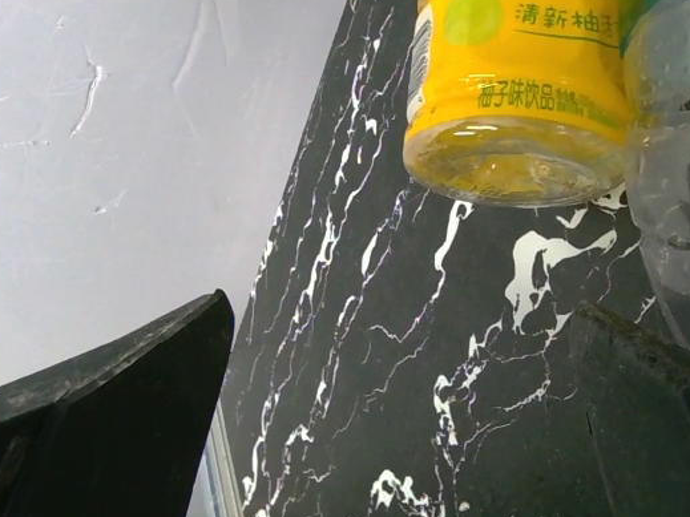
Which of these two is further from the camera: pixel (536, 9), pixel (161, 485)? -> pixel (536, 9)
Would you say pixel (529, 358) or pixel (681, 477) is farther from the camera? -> pixel (529, 358)
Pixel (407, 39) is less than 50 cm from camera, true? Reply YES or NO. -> YES
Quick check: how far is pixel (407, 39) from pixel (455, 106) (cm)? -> 18.2 cm
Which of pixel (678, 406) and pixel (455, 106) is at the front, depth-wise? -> pixel (678, 406)
